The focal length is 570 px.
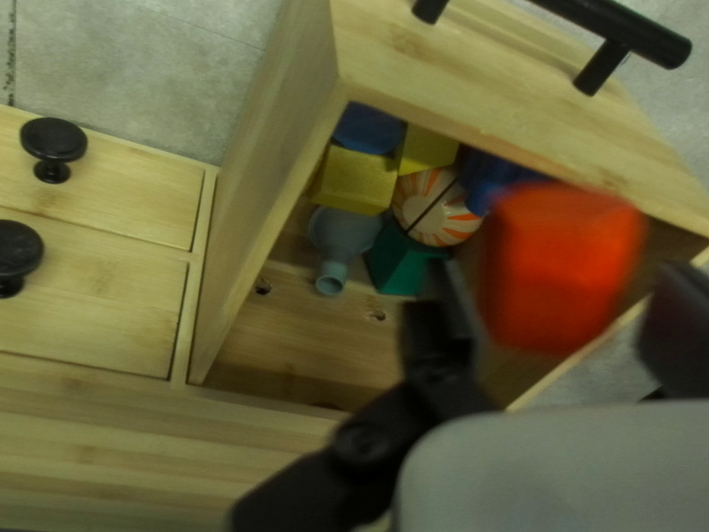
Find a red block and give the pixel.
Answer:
(557, 266)

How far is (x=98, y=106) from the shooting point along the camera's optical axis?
0.313 metres

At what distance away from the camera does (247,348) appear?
295 millimetres

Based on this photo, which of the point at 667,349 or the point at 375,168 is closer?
the point at 667,349

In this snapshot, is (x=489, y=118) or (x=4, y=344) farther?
(x=4, y=344)

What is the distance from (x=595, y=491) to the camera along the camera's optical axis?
0.230ft

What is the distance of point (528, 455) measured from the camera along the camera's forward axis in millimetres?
75

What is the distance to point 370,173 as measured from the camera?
0.983ft

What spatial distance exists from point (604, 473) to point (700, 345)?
8.3 cm

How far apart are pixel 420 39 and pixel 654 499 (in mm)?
163

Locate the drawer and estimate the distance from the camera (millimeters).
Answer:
(503,86), 199 millimeters

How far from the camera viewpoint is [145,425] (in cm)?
22.7

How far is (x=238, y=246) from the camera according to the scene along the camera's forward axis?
0.212 m

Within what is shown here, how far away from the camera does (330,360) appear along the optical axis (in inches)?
12.48

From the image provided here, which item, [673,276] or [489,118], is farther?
[489,118]

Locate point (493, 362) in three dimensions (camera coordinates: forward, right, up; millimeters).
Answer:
(297, 71, -50)

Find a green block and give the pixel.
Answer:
(400, 259)

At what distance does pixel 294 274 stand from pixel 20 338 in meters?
0.163

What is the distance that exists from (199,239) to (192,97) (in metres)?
0.082

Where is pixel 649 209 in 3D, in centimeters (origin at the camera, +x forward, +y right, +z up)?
(19.1, 9.6, 1.8)
